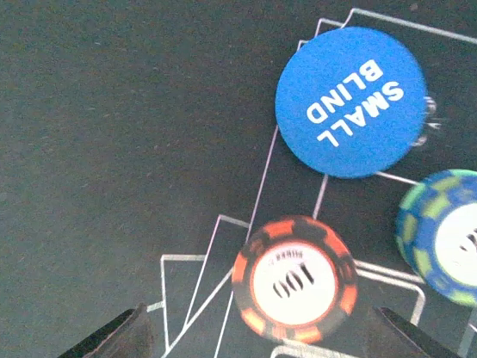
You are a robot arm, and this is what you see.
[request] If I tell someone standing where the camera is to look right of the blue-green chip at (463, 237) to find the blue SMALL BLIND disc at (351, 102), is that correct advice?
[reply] No.
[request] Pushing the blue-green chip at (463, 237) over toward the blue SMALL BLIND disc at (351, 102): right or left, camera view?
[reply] Left.
